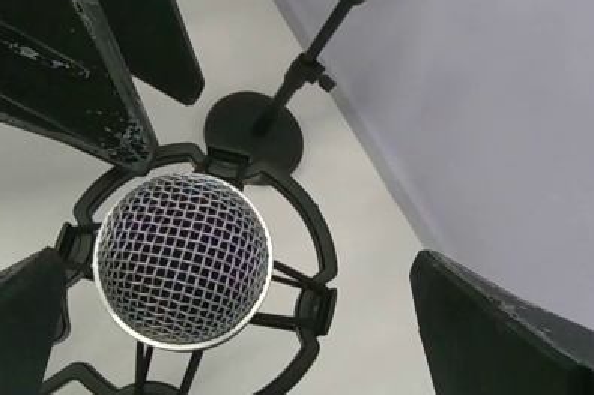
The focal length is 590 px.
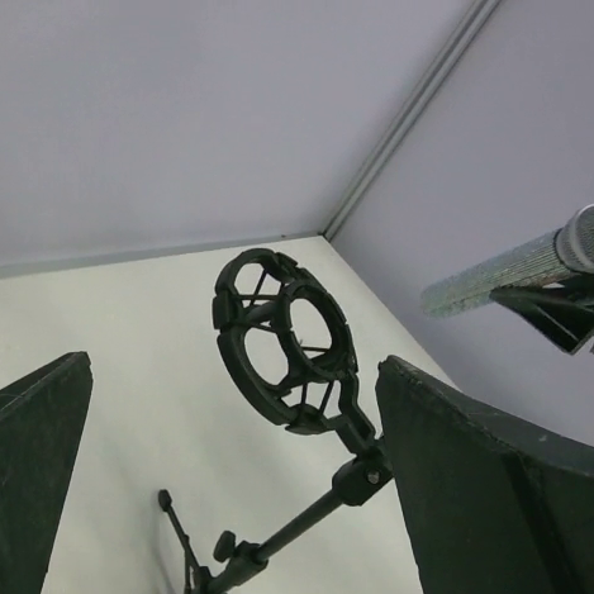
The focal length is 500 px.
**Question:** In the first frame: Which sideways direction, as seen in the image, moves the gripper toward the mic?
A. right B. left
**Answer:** B. left

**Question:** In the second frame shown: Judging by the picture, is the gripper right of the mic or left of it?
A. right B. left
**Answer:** B. left

